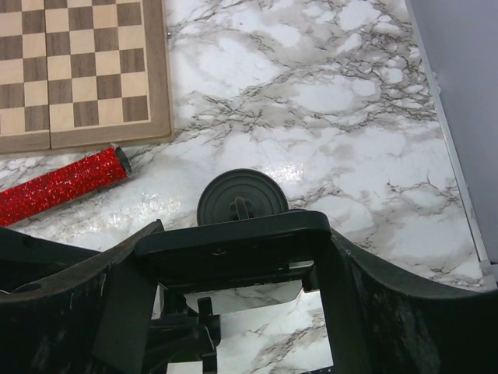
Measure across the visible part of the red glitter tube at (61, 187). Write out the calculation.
Physical span ~ 3.9 cm
Opposite edges: (54, 170), (68, 201)
Apparent span = sqrt((68 - 54)**2 + (201 - 170)**2) = 34 px
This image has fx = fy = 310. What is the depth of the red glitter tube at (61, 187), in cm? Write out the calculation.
Distance = focal length * physical span / apparent span = 310 * 3.9 / 34 = 35.6 cm
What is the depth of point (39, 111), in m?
0.365
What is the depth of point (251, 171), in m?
0.384
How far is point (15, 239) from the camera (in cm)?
14.8
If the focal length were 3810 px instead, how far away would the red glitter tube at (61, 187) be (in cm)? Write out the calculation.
Distance = focal length * physical span / apparent span = 3810 * 3.9 / 34 = 437.0 cm
